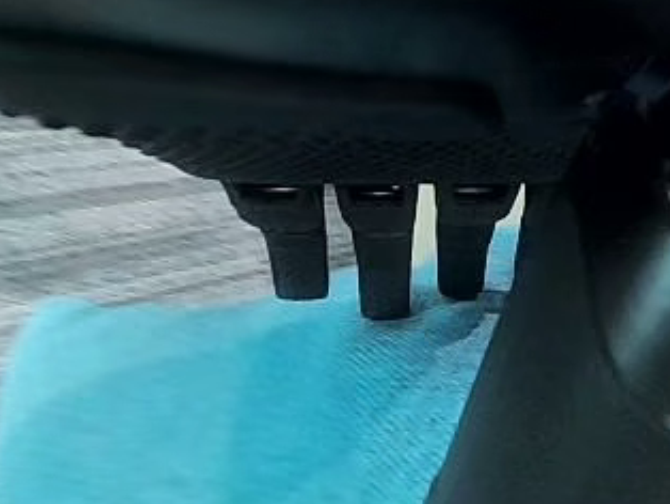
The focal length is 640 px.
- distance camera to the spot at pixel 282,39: 58 mm
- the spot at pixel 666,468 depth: 60 mm
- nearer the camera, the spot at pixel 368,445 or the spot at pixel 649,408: The spot at pixel 649,408
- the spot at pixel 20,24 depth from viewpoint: 61 mm
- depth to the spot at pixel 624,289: 60 mm
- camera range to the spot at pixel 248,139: 75 mm
